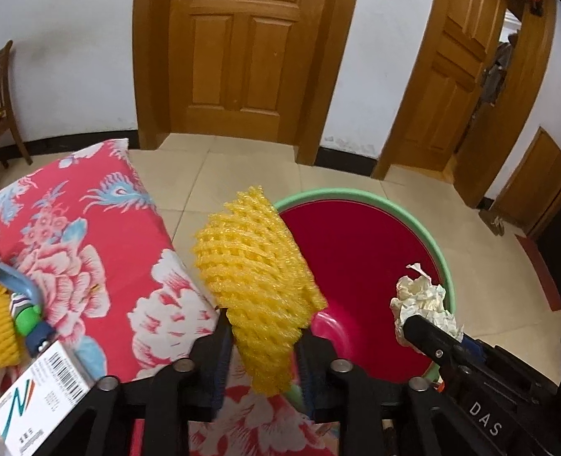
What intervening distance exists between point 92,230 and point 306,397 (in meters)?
0.222

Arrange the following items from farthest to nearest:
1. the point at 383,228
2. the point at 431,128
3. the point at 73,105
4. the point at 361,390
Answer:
the point at 431,128
the point at 73,105
the point at 383,228
the point at 361,390

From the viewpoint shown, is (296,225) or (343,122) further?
(343,122)

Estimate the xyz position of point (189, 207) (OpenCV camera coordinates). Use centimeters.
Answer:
(-37.4, -9.0, 101.6)

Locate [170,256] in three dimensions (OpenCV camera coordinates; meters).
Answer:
(-0.086, 0.021, 0.187)

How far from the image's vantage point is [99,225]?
0.636ft

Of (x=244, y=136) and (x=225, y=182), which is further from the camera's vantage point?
(x=244, y=136)

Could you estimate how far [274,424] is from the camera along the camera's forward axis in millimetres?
116

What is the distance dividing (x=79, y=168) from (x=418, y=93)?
1.397 meters

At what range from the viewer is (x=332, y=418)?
62 mm

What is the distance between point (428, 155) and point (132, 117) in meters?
1.973

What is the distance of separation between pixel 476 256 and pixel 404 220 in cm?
135.3

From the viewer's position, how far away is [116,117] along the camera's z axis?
112.7 centimetres

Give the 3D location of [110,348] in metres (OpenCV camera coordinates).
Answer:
(-0.109, 0.076, 0.125)

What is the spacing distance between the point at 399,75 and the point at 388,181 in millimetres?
662

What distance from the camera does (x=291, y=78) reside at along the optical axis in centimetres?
123.4

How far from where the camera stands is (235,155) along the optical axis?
1.338 meters

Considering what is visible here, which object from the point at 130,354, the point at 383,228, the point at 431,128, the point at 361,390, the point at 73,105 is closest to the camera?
the point at 361,390

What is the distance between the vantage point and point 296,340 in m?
0.095

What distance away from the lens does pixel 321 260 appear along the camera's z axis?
0.371 m

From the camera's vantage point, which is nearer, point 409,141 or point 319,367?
point 319,367

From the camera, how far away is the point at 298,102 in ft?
4.373

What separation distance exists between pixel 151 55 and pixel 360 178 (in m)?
1.302
